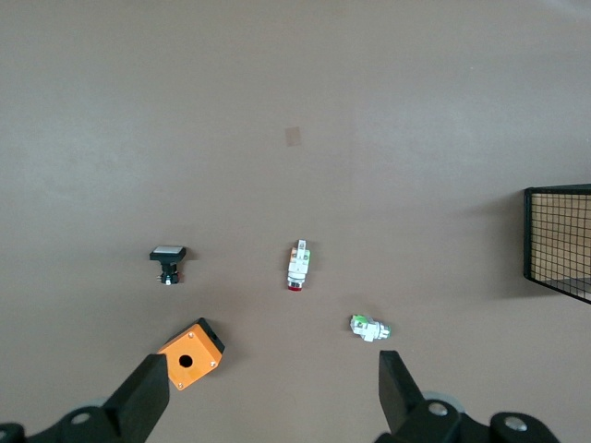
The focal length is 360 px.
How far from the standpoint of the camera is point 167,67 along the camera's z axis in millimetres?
570

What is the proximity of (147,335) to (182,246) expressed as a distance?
0.172 metres

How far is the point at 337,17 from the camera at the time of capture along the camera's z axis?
0.564 metres

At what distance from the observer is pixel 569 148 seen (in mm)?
593

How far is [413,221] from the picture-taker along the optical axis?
0.605 m

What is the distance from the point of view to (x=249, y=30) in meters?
0.565

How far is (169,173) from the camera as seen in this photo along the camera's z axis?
0.590 m

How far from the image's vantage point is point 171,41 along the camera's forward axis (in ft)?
1.854

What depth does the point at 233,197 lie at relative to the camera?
1.957 feet

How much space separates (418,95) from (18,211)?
69.3 centimetres

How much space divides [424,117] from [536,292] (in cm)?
36.4

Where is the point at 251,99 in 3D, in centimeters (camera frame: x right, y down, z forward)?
(-7.6, -20.4, 57.7)

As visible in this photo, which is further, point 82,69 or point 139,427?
point 82,69

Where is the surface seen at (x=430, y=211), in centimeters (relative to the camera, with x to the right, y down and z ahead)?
(22.4, -2.3, 60.3)

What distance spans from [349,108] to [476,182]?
24.6cm

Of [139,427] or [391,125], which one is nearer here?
[139,427]

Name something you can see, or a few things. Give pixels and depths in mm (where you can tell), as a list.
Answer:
- green-clear cap [370, 328]
- red button [297, 266]: 576 mm

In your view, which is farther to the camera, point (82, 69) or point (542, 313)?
point (542, 313)
